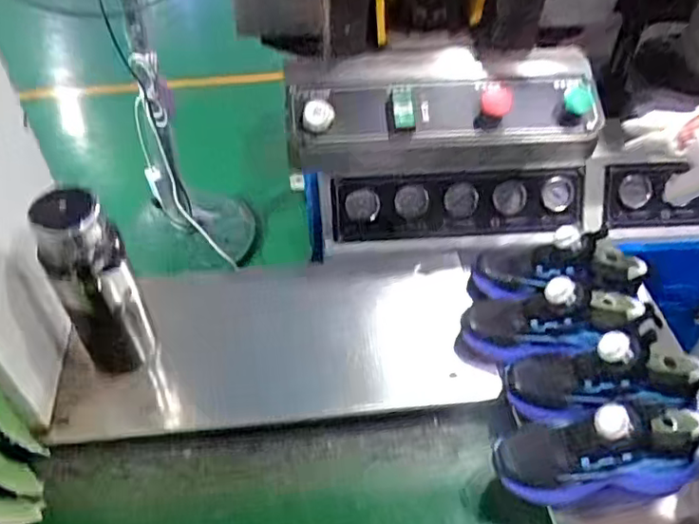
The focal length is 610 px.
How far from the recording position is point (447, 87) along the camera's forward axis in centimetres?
80.7

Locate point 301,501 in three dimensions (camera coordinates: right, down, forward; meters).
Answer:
(-0.053, 0.266, 0.674)

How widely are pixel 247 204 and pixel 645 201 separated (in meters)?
1.243

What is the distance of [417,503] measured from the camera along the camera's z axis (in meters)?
0.676

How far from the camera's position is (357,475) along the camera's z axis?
2.267 feet

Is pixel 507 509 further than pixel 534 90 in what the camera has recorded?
No

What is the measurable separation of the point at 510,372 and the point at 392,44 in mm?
460

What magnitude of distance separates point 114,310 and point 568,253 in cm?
53.5

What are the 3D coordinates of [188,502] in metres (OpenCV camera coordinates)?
(-0.176, 0.263, 0.662)

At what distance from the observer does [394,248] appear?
3.245 feet

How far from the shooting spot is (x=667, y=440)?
1.968ft

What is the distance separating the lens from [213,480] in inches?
26.49

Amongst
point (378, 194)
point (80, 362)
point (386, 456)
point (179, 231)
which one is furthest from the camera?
point (179, 231)

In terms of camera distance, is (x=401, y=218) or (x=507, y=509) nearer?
(x=507, y=509)

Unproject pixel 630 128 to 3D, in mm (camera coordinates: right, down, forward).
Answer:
(337, -160, 740)

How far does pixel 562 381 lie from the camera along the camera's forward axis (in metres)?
0.676

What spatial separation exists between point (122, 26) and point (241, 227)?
0.692 meters

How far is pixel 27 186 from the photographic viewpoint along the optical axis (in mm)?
657

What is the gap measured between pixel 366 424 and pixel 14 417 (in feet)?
1.235

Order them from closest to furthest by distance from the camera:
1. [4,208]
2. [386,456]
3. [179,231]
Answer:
[4,208] → [386,456] → [179,231]

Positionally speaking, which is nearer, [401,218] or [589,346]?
[589,346]

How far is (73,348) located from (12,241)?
18.7cm

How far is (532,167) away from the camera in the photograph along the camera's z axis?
973mm
